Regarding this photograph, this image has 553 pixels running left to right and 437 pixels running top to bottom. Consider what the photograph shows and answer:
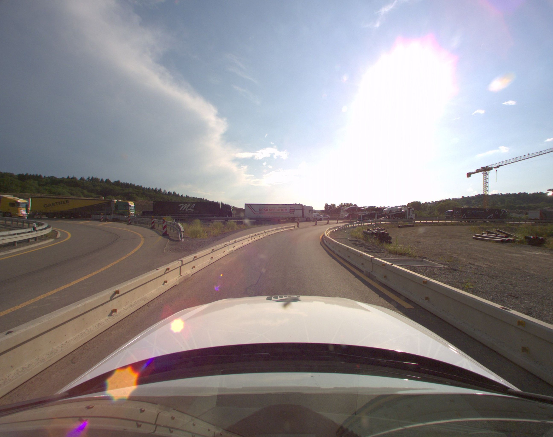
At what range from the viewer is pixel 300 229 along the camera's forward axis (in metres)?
28.6

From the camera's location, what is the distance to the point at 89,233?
65.2 ft

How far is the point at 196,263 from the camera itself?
5928 millimetres

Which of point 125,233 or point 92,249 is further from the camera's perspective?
point 125,233

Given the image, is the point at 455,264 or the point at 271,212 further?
the point at 271,212

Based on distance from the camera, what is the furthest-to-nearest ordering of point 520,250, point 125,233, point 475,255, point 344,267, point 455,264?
point 125,233 > point 520,250 > point 475,255 > point 455,264 > point 344,267

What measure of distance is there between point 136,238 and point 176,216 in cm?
3134

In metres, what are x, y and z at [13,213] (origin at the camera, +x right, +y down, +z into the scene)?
(-49.85, -0.71, 38.60)

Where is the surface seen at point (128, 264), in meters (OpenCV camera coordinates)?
(-5.17, 1.58, 7.04)

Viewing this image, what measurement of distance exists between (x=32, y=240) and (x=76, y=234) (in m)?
4.38

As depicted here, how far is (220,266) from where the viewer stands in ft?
21.3

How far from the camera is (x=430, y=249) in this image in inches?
493

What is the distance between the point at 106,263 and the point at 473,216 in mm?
80557

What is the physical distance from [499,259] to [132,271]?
14550mm

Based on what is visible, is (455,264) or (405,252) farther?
(405,252)

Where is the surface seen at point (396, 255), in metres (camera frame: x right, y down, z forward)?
(4.92, 1.61, 8.76)

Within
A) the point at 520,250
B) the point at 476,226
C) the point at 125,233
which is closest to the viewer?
the point at 520,250

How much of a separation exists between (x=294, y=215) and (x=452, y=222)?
38673 mm

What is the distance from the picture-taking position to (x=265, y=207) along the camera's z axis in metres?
48.1

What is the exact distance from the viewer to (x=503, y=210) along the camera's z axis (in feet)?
201

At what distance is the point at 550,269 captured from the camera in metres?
7.61

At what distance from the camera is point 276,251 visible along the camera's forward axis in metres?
9.76

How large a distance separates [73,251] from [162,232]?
1007 centimetres
